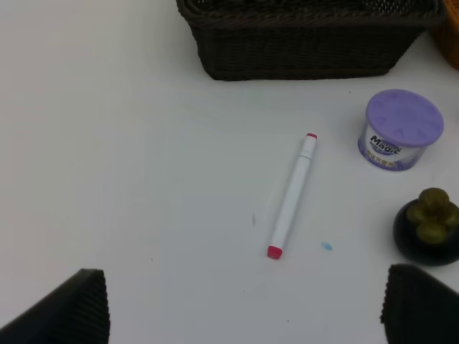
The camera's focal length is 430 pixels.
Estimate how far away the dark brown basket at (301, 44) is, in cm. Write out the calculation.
Real size ~ 30.2 cm
Edge pixels: (196, 40), (414, 40)
Size in pixels = 414 - 196 = 218 px
Depth = focal length * real size / size in pixels = 430 * 30.2 / 218 = 59.6 cm
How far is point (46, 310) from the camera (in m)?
0.095
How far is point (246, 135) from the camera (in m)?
0.623
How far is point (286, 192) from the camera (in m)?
0.553
